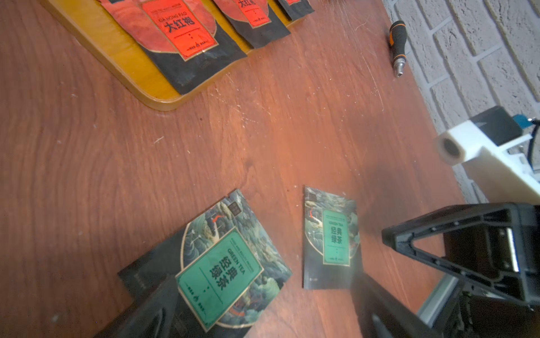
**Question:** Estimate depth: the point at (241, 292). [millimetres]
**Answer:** The distance between the lens and the point at (241, 292) is 135 mm.

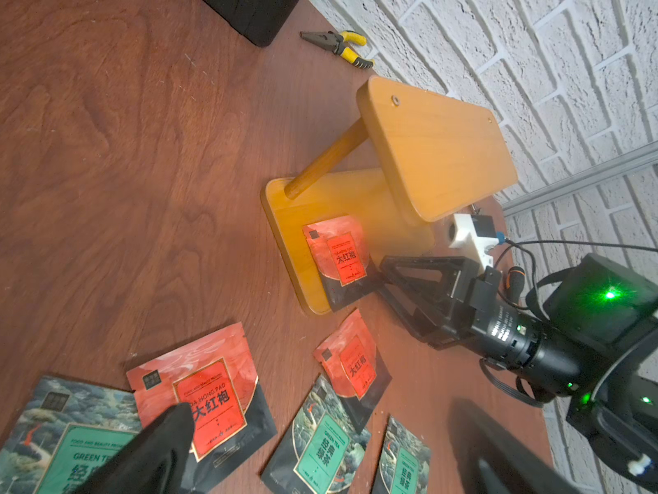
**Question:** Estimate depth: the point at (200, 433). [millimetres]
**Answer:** The distance between the lens and the point at (200, 433) is 184 mm.

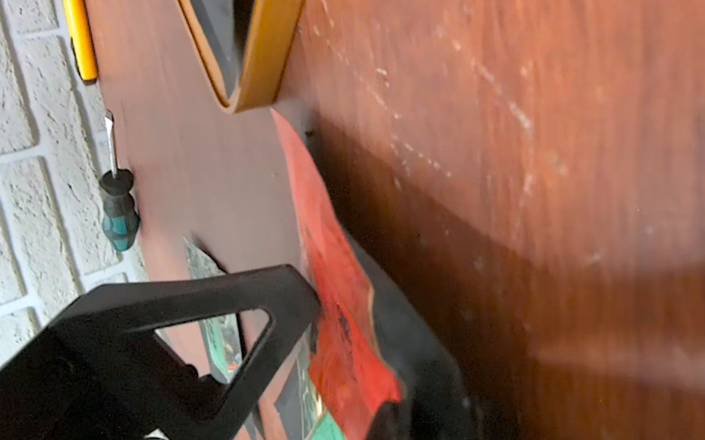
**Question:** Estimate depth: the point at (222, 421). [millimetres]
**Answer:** The distance between the lens and the point at (222, 421) is 193 mm.

